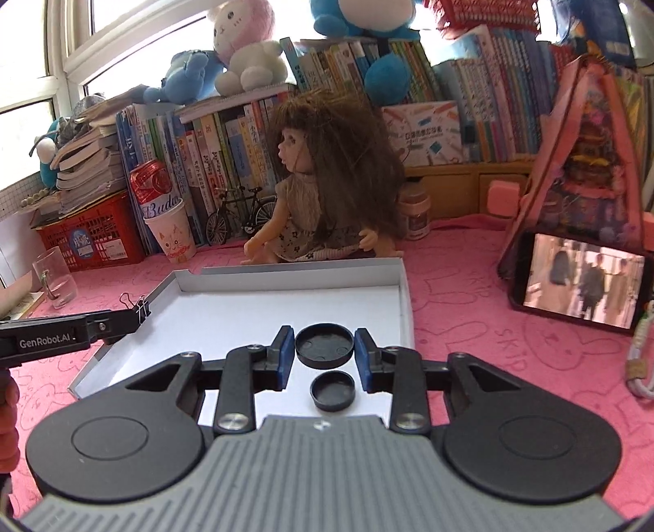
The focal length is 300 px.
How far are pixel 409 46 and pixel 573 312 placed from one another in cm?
44.6

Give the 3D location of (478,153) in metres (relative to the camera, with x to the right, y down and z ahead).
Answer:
(0.238, -0.166, 0.406)

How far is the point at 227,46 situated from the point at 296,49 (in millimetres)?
154

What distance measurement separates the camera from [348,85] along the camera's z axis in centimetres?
44.1

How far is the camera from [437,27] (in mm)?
419

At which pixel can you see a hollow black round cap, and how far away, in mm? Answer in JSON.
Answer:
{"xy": [324, 345], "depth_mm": 151}

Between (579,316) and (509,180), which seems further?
(509,180)

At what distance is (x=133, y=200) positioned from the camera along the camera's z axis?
1.676ft

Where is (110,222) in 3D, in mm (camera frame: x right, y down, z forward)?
(-434, -79, 509)

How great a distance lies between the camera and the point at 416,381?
0.074 metres

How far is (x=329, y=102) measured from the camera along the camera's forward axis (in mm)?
323

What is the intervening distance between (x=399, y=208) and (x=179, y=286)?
1.057 ft

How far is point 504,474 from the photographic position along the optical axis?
0.036 m

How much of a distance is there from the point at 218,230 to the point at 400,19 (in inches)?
19.78

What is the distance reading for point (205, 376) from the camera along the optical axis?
8.5 cm

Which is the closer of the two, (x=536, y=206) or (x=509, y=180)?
(x=536, y=206)

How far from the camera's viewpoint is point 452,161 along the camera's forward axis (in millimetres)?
422

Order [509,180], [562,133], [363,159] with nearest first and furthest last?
[562,133], [363,159], [509,180]
